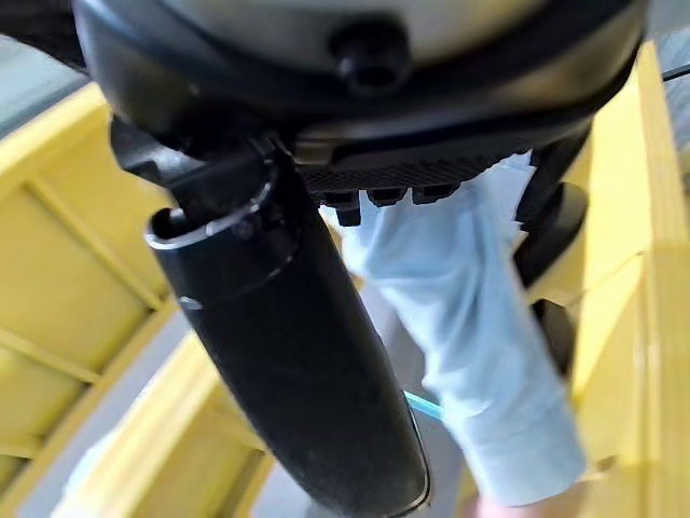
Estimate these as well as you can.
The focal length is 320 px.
[request] which of pixel column 405, row 500 and pixel column 377, row 87 does the camera see from farther away
[A] pixel column 405, row 500 [B] pixel column 377, row 87
[reply] A
[request] which of pixel column 233, row 43 and pixel column 350, row 475 does the camera see from farther away
[A] pixel column 350, row 475 [B] pixel column 233, row 43
[reply] A
[request] Report the depth value at pixel column 437, row 17.
[A] 7.0cm [B] 4.3cm
[reply] B
[request] How far is pixel column 248, row 387 from where the picture was taken?
[A] 1.3cm [B] 2.8cm [C] 6.1cm [D] 13.2cm
[reply] C
[request] What's the camera's distance to pixel column 260, row 379?
[A] 6.0cm [B] 12.0cm [C] 3.0cm
[reply] A
[request] Tell me the distance between pixel column 260, row 379 and pixel column 248, row 387.
[reply] 0.3cm
